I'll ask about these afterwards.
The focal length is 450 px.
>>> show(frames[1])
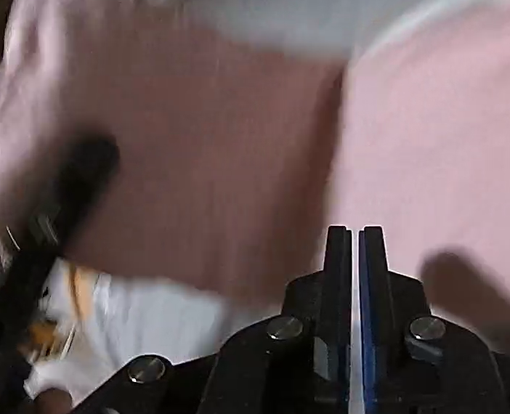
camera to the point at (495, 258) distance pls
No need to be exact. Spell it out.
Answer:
Thirteen centimetres.
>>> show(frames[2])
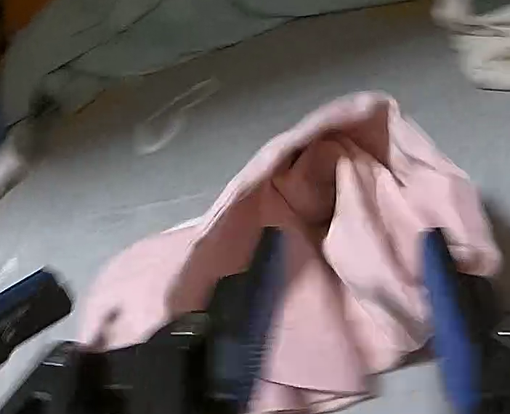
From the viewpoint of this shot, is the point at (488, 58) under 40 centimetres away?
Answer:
Yep.
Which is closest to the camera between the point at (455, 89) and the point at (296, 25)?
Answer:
The point at (455, 89).
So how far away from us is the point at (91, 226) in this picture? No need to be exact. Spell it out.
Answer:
Forty-five centimetres.
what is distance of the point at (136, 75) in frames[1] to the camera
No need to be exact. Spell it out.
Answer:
Seventeen centimetres.
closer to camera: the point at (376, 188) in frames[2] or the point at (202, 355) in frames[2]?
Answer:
The point at (202, 355) in frames[2].
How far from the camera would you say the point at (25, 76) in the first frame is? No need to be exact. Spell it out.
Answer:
Fifteen centimetres.
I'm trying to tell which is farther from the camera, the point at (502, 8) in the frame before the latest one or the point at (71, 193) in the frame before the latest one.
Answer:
The point at (502, 8) in the frame before the latest one.
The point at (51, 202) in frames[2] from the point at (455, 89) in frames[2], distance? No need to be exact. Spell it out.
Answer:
Fifty centimetres.
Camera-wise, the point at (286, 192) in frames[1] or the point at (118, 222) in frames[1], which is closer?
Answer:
The point at (118, 222) in frames[1].
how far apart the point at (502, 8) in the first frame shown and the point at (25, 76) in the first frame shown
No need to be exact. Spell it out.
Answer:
Twenty-one centimetres.
